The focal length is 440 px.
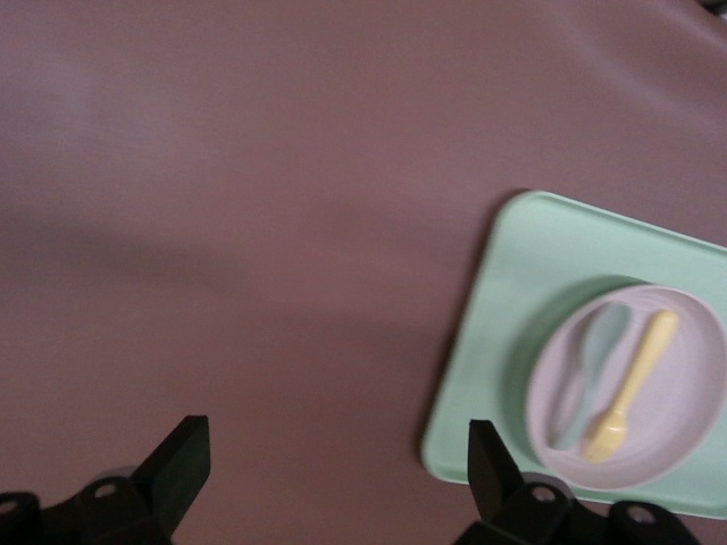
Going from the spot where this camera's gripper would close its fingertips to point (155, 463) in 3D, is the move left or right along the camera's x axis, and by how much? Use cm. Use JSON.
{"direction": "left", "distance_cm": 4.7}

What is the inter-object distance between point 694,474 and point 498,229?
0.347m

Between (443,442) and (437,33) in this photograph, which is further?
(443,442)

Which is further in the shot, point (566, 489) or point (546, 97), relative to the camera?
point (546, 97)

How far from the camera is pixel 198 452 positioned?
142 mm

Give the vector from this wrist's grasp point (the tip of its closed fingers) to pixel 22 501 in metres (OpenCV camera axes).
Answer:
(-0.068, -0.012, -0.065)

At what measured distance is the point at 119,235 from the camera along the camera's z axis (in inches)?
12.23

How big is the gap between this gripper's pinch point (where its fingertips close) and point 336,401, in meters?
0.206

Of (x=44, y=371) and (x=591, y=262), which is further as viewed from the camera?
(x=591, y=262)

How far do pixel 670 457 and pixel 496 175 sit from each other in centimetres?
32.1

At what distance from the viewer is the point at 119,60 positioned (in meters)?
0.287

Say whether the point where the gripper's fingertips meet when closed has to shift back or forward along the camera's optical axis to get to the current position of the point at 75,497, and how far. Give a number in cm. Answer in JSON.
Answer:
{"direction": "back", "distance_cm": 6.1}

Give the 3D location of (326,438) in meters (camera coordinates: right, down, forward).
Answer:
(-0.034, 0.137, 0.372)

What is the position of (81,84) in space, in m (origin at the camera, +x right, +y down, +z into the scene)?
(-0.188, -0.127, 0.287)

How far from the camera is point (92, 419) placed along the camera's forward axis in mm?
336

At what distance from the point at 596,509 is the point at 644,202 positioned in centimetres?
29.0

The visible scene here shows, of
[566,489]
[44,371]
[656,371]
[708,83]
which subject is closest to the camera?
[566,489]

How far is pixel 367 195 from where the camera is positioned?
33.3 centimetres

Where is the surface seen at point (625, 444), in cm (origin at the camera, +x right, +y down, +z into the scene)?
(24.4, 15.8, 41.3)

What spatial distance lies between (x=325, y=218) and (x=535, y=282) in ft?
0.598

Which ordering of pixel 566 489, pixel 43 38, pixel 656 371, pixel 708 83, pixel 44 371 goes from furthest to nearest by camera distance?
pixel 656 371 → pixel 708 83 → pixel 44 371 → pixel 43 38 → pixel 566 489

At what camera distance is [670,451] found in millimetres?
415

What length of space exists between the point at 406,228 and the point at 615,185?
181 millimetres

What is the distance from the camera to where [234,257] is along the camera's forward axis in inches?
12.85

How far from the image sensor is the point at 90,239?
30.8cm

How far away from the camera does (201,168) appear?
0.310m

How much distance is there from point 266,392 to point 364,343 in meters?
0.088
